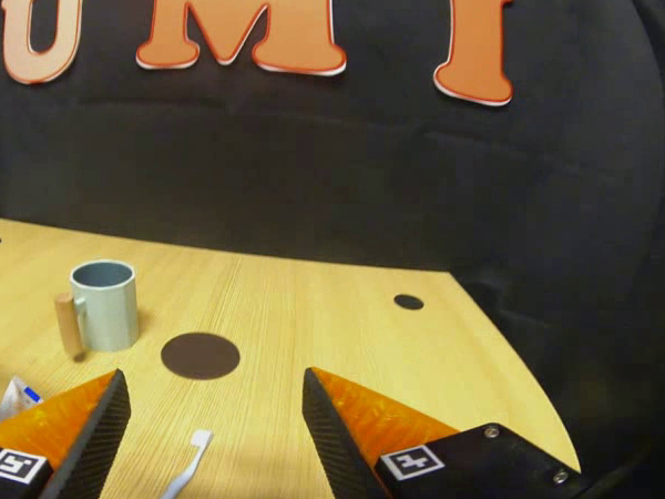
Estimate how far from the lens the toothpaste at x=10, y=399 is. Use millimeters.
187 millimeters

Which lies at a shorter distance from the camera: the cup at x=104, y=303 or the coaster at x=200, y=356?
The cup

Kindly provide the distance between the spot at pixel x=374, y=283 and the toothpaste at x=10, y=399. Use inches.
22.3 inches

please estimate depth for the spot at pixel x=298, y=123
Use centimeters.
55.7 centimeters

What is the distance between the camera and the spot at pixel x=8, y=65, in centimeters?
42.1 centimeters

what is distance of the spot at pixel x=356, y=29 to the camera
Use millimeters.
472 millimeters

